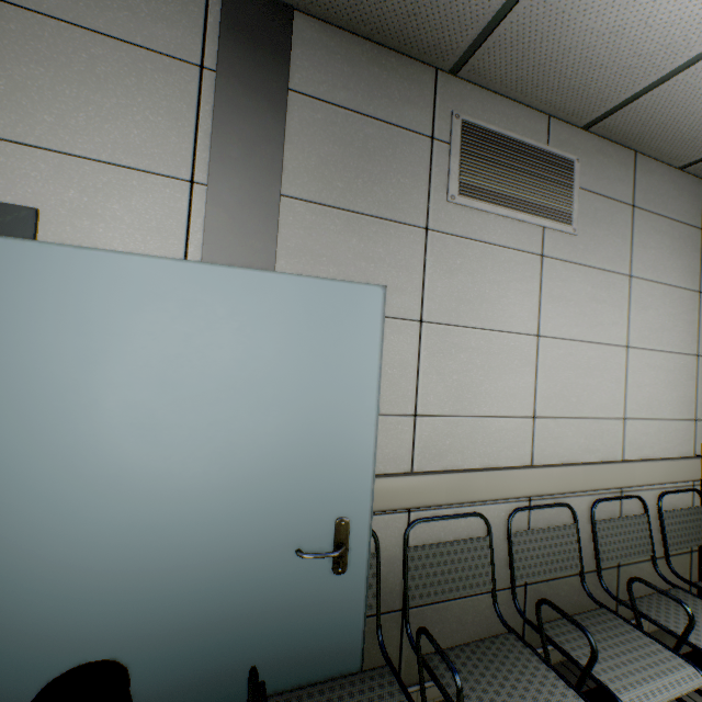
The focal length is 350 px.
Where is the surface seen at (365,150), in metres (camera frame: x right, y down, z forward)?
(0.07, -0.98, 1.72)

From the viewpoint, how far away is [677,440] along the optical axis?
258cm

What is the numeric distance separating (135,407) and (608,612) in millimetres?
2545

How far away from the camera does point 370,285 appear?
4.88ft

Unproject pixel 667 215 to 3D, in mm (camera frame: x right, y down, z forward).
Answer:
(2308, -988, 2561)

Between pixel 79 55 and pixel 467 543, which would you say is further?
pixel 467 543

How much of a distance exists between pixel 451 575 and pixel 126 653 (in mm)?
1397

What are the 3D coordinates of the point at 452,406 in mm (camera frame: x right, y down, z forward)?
(546, 298, 1889)

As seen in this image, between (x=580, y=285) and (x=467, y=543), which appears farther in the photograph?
(x=580, y=285)

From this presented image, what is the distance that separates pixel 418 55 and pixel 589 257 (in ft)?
5.16

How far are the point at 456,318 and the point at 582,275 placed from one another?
1.02 meters

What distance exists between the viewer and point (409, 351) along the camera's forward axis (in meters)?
1.80

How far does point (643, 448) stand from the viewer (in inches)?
96.2

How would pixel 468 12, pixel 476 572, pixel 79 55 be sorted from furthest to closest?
pixel 476 572
pixel 468 12
pixel 79 55

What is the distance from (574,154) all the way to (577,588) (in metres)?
2.74

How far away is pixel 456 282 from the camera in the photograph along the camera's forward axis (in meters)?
1.90

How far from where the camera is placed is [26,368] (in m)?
1.16

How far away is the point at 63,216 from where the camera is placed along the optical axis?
4.24 feet

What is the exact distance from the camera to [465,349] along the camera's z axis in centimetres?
192

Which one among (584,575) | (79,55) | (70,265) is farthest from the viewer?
(584,575)

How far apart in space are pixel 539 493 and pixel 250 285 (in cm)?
196

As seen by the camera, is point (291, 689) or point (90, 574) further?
point (291, 689)

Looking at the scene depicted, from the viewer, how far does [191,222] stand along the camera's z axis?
144 cm
